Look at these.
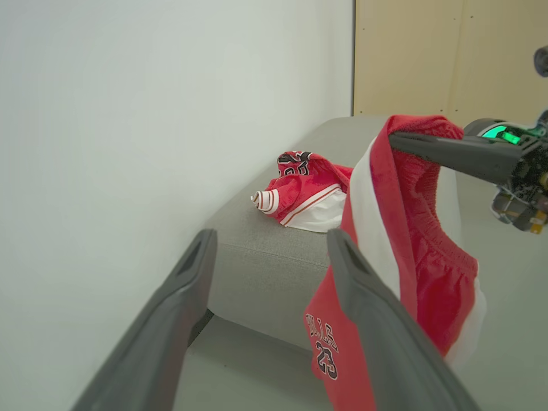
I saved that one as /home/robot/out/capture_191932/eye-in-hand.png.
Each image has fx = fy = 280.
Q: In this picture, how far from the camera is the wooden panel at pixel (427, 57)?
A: Roughly 148.8 cm.
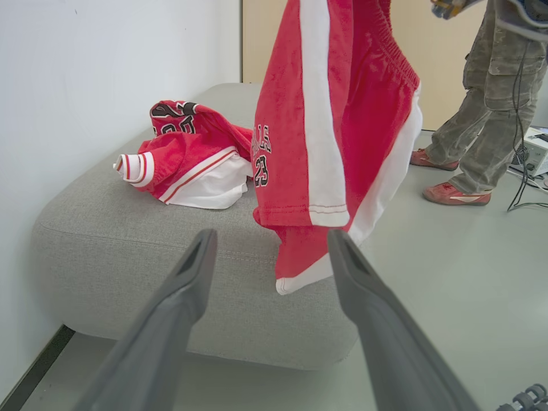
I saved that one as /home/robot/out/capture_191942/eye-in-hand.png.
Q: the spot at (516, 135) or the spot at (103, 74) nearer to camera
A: The spot at (103, 74).
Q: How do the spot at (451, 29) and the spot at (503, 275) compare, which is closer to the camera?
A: The spot at (503, 275).
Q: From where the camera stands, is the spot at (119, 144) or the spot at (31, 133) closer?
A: The spot at (31, 133).
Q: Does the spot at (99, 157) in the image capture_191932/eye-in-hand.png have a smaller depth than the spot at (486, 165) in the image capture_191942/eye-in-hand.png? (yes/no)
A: Yes.
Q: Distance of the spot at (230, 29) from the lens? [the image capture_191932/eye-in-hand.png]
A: Roughly 70.0 cm.
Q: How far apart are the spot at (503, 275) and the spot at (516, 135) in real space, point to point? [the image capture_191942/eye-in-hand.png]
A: Roughly 48.3 cm.
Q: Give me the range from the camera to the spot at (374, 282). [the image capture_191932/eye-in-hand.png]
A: Roughly 7.8 cm.
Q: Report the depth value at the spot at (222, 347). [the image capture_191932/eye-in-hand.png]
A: Roughly 71.8 cm.
